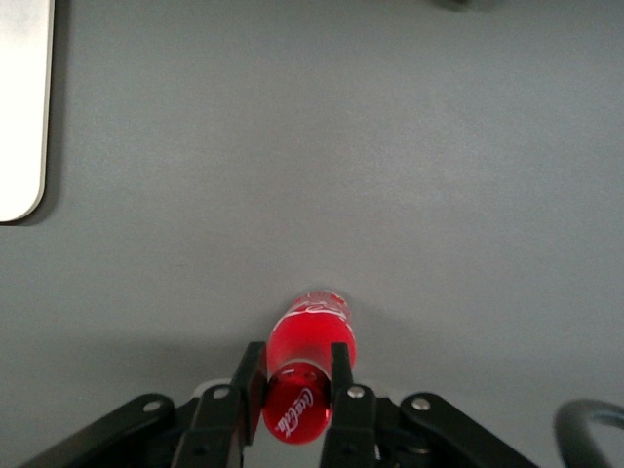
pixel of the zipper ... Can't see any zipper
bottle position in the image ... column 303, row 375
